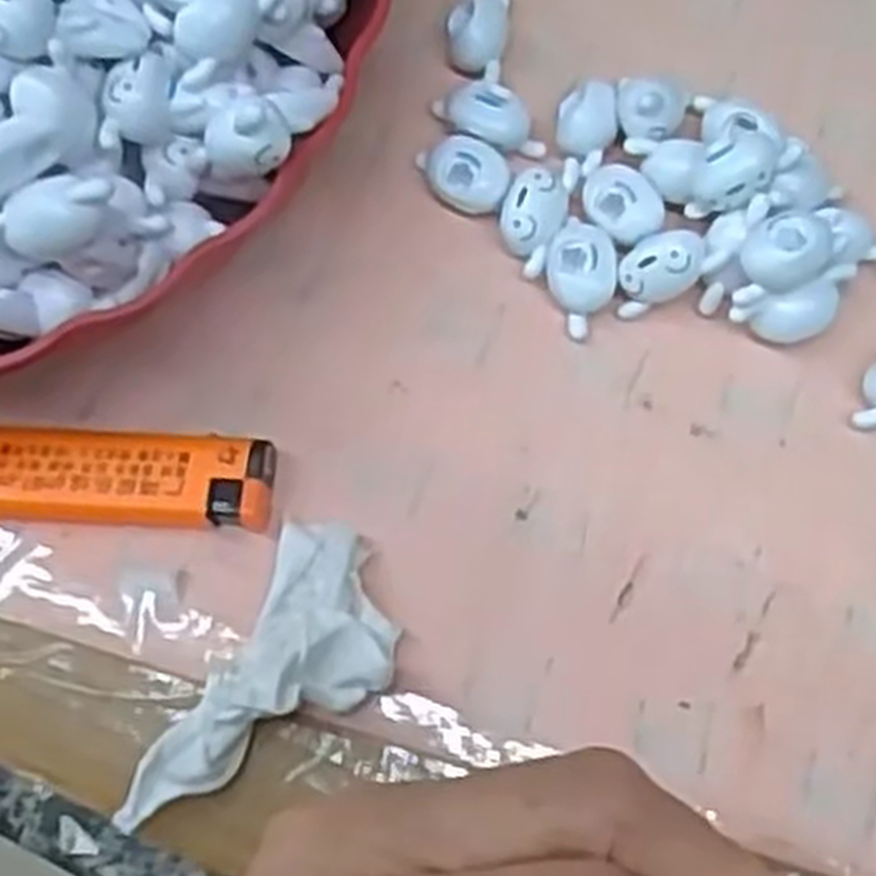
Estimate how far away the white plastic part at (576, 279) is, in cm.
32.9
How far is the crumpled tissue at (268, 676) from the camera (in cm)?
29.1
